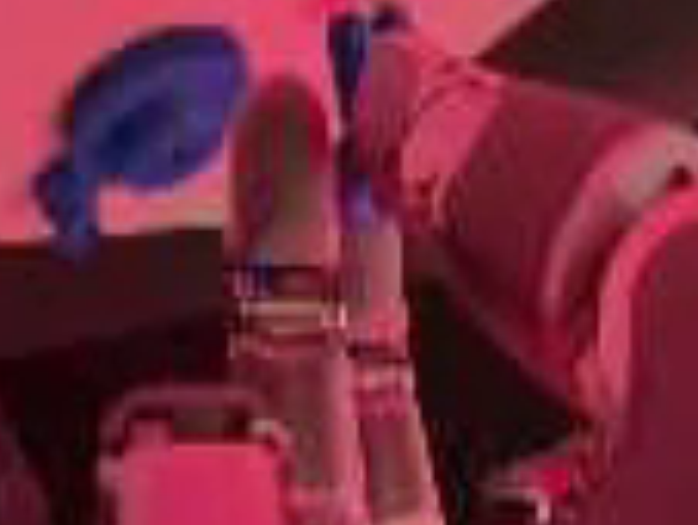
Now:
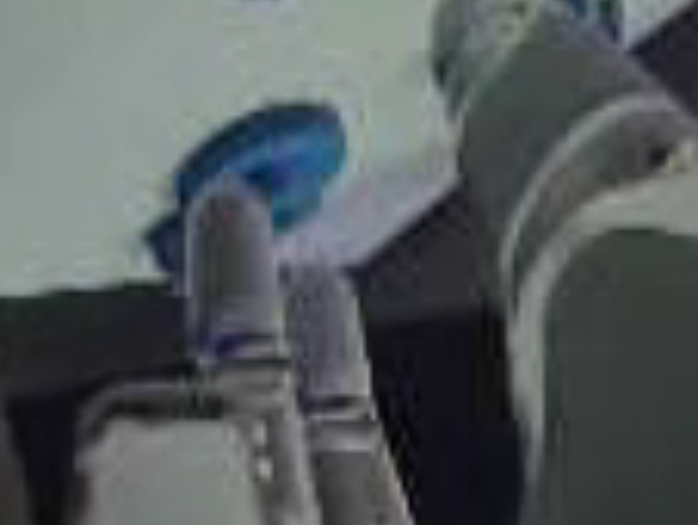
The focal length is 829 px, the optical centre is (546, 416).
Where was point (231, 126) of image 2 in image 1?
[120, 52]
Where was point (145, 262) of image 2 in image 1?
[33, 213]
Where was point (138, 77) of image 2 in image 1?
out of view
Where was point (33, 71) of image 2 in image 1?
out of view
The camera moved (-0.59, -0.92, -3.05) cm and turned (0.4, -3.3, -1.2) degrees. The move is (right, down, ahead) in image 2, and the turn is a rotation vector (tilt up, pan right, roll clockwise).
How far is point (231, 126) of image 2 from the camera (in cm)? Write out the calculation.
In image 1: (120, 52)
Lens distortion: too large to triangulate
Depth ≈ 24.4 cm
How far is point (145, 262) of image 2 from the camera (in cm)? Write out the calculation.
In image 1: (33, 213)
Lens distortion: too large to triangulate
Depth ≈ 29.5 cm
